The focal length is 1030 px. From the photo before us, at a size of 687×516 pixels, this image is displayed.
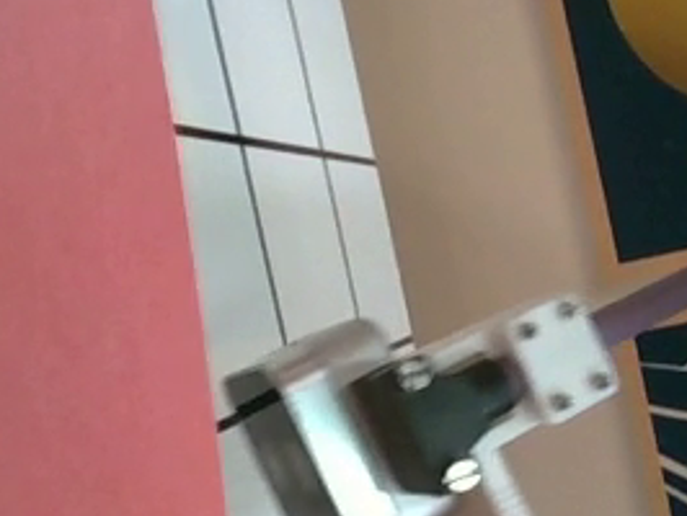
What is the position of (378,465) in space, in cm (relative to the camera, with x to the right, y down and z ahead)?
(0.6, 3.6, 17.4)

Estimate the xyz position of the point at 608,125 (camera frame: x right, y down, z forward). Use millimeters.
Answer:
(154, -77, 634)

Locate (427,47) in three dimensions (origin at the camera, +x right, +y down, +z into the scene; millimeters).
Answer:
(50, -129, 658)

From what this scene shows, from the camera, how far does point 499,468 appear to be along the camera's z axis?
0.183 m

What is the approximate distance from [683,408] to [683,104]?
0.177 meters

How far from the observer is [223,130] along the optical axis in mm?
390

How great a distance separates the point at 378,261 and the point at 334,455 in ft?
1.240

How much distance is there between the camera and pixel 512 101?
2.121 ft

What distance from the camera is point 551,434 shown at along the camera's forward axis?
0.639 metres

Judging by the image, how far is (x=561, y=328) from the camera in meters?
0.185

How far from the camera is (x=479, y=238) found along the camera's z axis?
65.0 cm

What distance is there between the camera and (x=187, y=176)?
35.0 centimetres

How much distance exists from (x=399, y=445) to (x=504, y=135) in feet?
1.619

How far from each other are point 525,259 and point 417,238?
0.068m

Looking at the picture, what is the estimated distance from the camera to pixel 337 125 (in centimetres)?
53.4

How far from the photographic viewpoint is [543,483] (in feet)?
2.097
